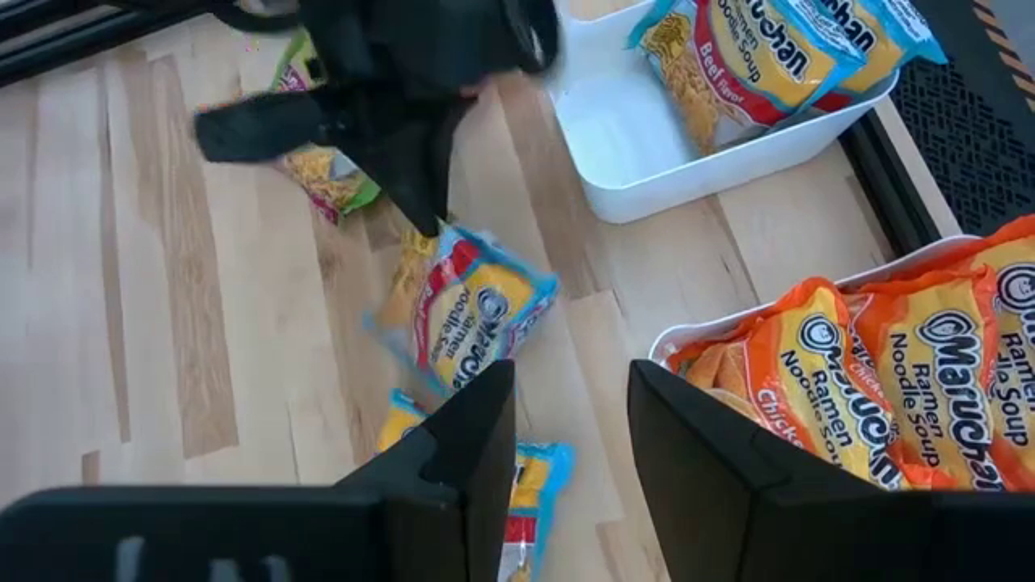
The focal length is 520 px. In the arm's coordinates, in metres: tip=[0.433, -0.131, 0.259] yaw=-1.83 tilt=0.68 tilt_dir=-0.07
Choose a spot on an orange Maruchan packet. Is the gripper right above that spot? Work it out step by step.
Orange Maruchan packet: at (925, 317)
Where the gripper would land: (596, 437)
Gap right in the picture ~ 0.171 m
Gap up in the picture ~ 0.054 m
Picture right, in the arm's axes = (cos(yaw), sin(yaw)) = (cos(-1.83), sin(-1.83)) = (-0.256, -0.967)
Picture up, in the arm's axes = (-sin(yaw), cos(yaw)) = (0.967, -0.256)
Move = gap right * picture right + gap up * picture up = 0.171 * (-0.256, -0.967) + 0.054 * (0.967, -0.256) = (0.008, -0.179) m
New position = tip + move = (0.433, -0.131) + (0.008, -0.179) = (0.441, -0.310) m
Distance to move = sqrt(0.008**2 + (-0.179)**2) = 0.179 m
Lined up (within 0.02 m)? 0.179 >= 0.02, so no
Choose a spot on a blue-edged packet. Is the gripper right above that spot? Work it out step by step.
Blue-edged packet: at (885, 26)
Where the gripper would land: (596, 437)
Gap right in the picture ~ 0.166 m
Gap up in the picture ~ 0.206 m
Picture right, in the arm's axes = (cos(yaw), sin(yaw)) = (cos(-1.83), sin(-1.83)) = (-0.256, -0.967)
Picture up, in the arm's axes = (-sin(yaw), cos(yaw)) = (0.967, -0.256)
Move = gap right * picture right + gap up * picture up = 0.166 * (-0.256, -0.967) + 0.206 * (0.967, -0.256) = (0.157, -0.213) m
New position = tip + move = (0.433, -0.131) + (0.157, -0.213) = (0.590, -0.344) m
Distance to move = sqrt(0.157**2 + (-0.213)**2) = 0.265 m
Lined up (within 0.02 m)? 0.265 >= 0.02, so no
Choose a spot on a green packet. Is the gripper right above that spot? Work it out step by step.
Green packet: at (317, 167)
Where the gripper would land: (596, 437)
Gap right in the picture ~ -0.199 m
Gap up in the picture ~ 0.197 m
Picture right, in the arm's axes = (cos(yaw), sin(yaw)) = (cos(-1.83), sin(-1.83)) = (-0.256, -0.967)
Picture up, in the arm's axes = (-sin(yaw), cos(yaw)) = (0.967, -0.256)
Move = gap right * picture right + gap up * picture up = -0.199 * (-0.256, -0.967) + 0.197 * (0.967, -0.256) = (0.241, 0.142) m
New position = tip + move = (0.433, -0.131) + (0.241, 0.142) = (0.674, 0.011) m
Distance to move = sqrt(0.241**2 + 0.142**2) = 0.280 m
Lined up (within 0.02 m)? 0.280 >= 0.02, so no
